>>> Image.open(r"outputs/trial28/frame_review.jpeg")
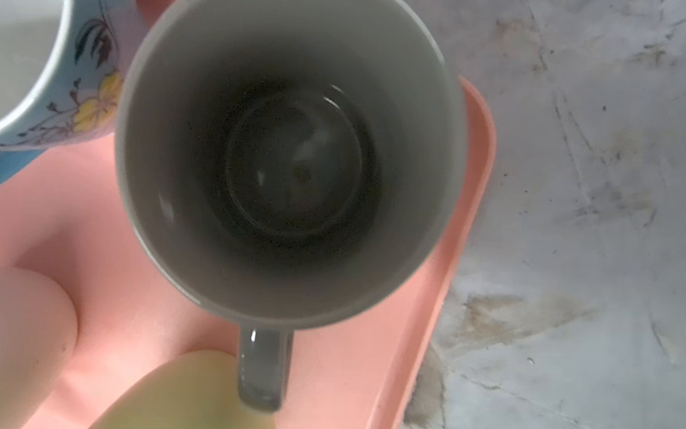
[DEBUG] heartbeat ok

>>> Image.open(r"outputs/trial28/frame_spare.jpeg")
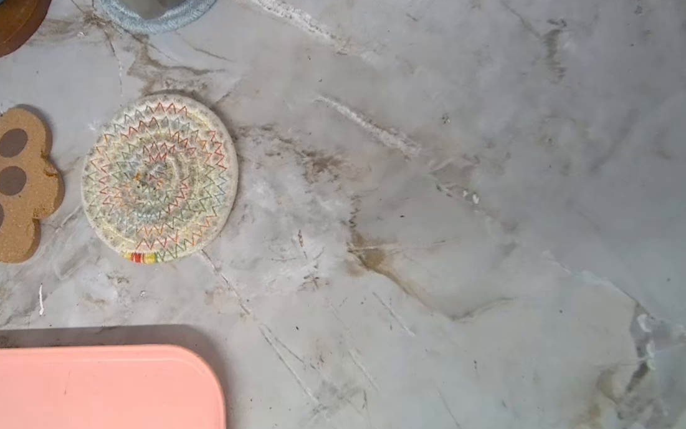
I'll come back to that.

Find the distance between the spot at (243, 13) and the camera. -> 27.9 centimetres.
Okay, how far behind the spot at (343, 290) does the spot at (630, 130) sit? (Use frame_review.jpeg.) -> 11.8 centimetres.
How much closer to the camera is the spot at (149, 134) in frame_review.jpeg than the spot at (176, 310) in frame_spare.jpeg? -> 14.0 centimetres.
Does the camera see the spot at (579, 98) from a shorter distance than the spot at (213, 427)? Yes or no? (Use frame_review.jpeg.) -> No.
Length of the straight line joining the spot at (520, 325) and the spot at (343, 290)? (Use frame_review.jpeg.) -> 14.8 centimetres.
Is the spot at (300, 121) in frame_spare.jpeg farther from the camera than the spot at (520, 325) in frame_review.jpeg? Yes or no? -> Yes.
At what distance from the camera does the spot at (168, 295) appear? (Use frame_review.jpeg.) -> 20.7 centimetres.
